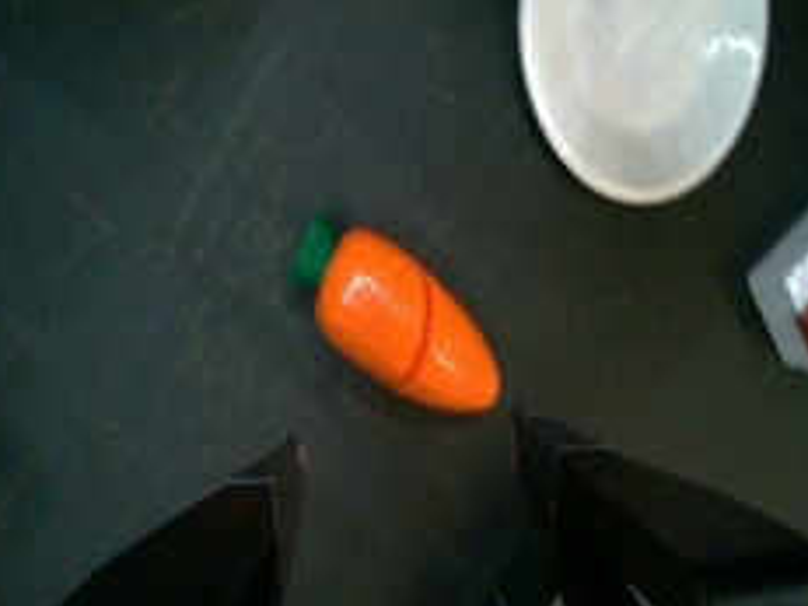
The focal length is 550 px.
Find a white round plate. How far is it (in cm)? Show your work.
Pixel: (641, 36)
Opposite edges: (522, 57), (764, 57)
Size in pixels = 764 - 522 = 242 px
True size ≈ 9.7 cm
Distance = focal length · true size / size in pixels = 550 · 9.7 / 242 = 22.0 cm
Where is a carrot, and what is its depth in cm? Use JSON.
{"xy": [376, 303], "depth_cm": 18.6}
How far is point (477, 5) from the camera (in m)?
0.205
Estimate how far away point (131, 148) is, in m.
0.201
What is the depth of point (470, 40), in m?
0.206
